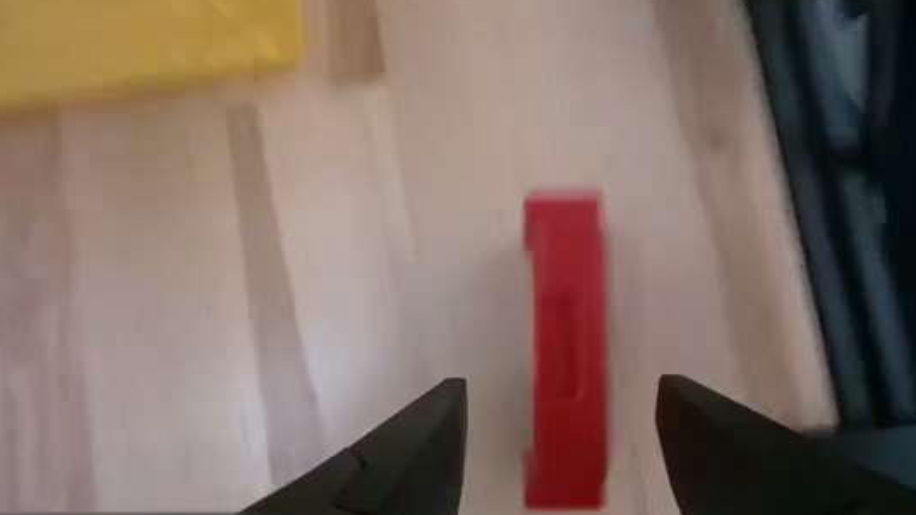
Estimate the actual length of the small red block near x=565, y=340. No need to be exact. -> ~0.07 metres
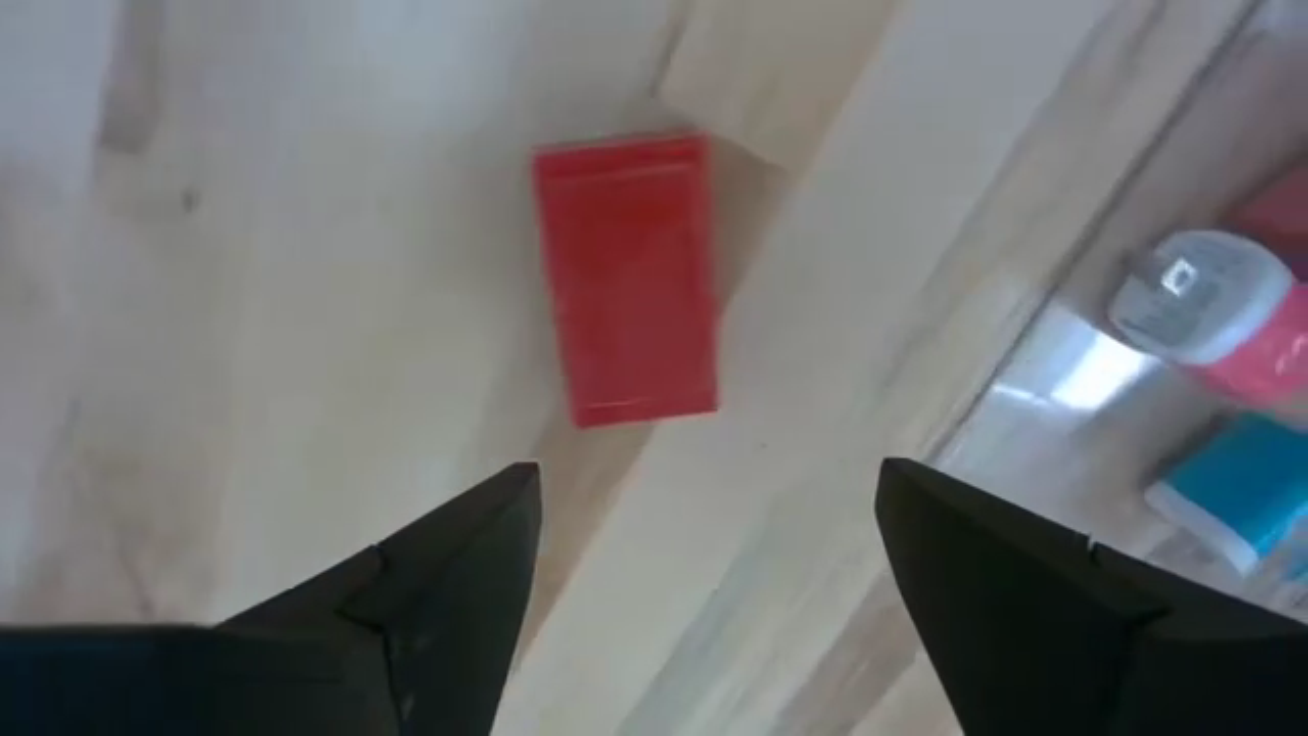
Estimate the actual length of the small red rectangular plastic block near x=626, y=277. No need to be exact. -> ~0.07 metres
